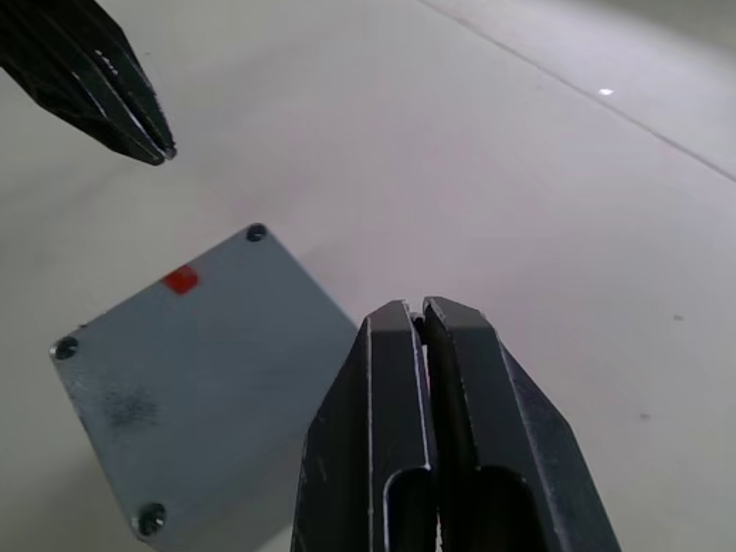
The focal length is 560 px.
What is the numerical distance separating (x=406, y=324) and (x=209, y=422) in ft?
0.26

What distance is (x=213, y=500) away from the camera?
12.6 cm

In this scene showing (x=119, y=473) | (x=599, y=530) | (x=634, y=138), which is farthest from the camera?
(x=634, y=138)

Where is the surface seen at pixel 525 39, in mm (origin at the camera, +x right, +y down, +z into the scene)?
(91, -136, 318)

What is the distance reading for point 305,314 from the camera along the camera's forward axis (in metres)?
0.15

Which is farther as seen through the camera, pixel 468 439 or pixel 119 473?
pixel 119 473

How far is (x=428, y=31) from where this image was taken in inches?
12.95

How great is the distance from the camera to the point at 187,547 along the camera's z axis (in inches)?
5.00

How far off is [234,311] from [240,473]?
4.5cm

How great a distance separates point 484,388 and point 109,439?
106 mm

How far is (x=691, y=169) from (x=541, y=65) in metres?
0.10

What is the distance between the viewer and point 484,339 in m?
0.07

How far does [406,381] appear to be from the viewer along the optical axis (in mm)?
70

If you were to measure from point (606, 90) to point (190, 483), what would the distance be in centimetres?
26.6

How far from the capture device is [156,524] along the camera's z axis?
0.12 metres

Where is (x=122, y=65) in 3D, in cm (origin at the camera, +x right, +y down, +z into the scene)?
(-6.9, -5.9, 15.7)

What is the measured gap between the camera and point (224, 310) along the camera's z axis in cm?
15.6

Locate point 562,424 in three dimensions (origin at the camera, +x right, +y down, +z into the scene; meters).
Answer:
(0.023, 0.018, 0.066)

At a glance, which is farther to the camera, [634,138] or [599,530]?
[634,138]

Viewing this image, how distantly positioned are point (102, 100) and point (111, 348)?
0.07m

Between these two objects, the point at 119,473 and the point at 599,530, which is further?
the point at 119,473

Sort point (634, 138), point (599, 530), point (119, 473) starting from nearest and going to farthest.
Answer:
point (599, 530)
point (119, 473)
point (634, 138)

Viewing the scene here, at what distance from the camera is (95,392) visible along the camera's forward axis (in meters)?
0.14
